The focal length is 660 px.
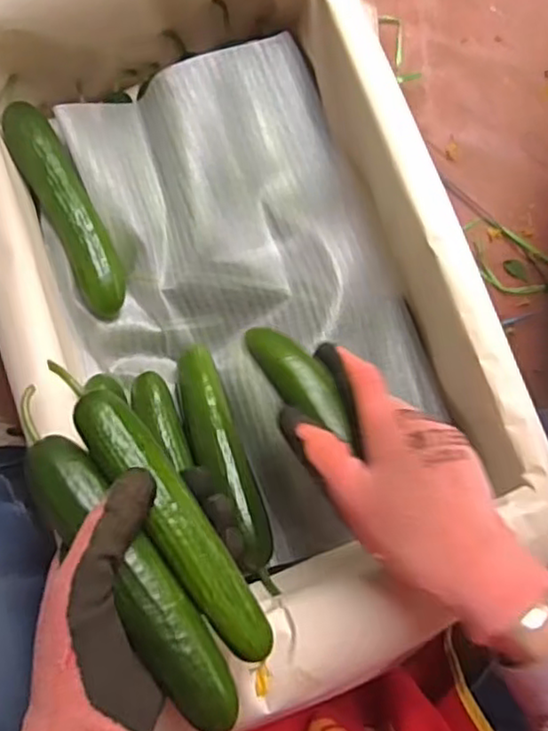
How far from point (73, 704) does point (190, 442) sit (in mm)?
191

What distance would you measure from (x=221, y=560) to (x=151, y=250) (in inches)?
9.51

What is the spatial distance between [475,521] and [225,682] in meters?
0.145

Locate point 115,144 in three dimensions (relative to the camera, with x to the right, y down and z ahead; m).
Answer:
(-0.124, -0.171, 0.486)

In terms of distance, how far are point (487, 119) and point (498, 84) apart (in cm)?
5.7

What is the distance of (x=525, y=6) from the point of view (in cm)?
96.6

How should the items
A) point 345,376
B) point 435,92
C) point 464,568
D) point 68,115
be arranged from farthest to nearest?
1. point 435,92
2. point 68,115
3. point 345,376
4. point 464,568

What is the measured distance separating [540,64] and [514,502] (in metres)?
0.800

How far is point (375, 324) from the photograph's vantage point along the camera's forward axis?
49.4cm

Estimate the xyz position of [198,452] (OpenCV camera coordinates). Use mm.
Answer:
(-54, 56, 447)

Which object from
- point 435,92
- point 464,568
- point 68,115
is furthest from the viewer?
point 435,92

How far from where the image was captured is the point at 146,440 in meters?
0.342

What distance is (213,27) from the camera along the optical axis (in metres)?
0.509

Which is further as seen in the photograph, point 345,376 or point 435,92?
point 435,92

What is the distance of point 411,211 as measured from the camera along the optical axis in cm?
43.8

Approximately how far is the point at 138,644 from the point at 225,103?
0.375m

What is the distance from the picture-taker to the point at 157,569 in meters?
0.332

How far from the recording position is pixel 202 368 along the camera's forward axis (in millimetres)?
472

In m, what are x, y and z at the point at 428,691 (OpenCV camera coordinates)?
(0.116, 0.250, 0.543)

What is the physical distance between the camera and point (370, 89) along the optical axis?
439 millimetres

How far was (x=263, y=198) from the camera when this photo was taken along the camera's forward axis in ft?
1.625

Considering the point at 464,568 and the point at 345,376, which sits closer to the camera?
the point at 464,568

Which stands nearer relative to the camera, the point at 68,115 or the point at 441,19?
the point at 68,115
